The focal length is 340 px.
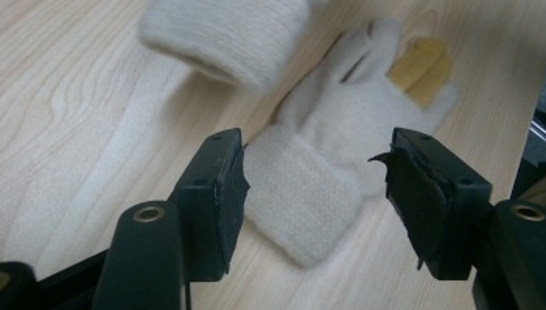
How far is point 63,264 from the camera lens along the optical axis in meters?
0.17

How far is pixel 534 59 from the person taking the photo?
29.7 centimetres

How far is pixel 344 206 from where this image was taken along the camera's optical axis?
0.19m

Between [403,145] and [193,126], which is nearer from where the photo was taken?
[403,145]

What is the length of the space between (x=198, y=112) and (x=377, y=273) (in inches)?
5.80

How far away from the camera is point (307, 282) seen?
19.1cm

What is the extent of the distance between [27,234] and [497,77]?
0.35 meters

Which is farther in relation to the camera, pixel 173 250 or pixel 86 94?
pixel 86 94

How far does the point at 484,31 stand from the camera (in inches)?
11.60

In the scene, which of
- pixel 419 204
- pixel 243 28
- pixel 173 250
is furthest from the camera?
pixel 243 28

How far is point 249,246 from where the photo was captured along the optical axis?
19.1 centimetres

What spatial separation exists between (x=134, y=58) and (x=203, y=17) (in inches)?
3.32

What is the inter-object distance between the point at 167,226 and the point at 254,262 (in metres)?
0.13

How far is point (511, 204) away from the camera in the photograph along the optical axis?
70mm

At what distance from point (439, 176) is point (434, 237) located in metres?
0.01

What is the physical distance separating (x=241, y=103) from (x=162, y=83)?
50 millimetres

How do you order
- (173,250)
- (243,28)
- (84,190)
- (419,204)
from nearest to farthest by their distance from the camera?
(173,250) → (419,204) → (243,28) → (84,190)

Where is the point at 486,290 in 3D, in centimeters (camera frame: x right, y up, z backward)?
(4.6, -2.9, -6.9)

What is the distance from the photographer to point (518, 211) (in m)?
0.07

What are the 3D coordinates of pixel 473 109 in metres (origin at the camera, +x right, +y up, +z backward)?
(0.161, 0.036, -0.260)

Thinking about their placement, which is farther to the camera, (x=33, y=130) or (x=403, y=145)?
(x=33, y=130)

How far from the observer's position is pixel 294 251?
182mm

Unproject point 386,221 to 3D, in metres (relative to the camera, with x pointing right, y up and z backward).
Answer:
(0.074, -0.043, -0.213)
